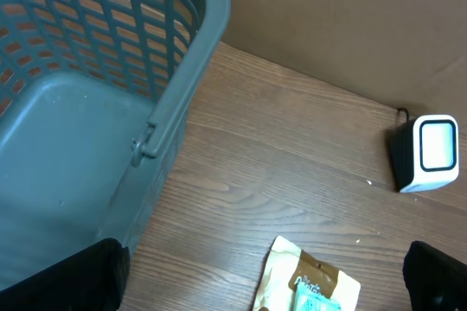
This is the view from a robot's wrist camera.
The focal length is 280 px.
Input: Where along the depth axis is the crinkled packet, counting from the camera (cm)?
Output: About 41.6 centimetres.
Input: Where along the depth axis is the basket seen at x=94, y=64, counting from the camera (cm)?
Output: About 38.8 centimetres.
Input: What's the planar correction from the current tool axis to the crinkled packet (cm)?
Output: Move 4.7 centimetres right and 26.0 centimetres down.
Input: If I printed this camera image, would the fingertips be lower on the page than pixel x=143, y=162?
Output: Yes.
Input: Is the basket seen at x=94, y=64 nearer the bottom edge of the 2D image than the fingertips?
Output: No.
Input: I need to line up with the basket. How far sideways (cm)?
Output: 23.1 centimetres left or so.
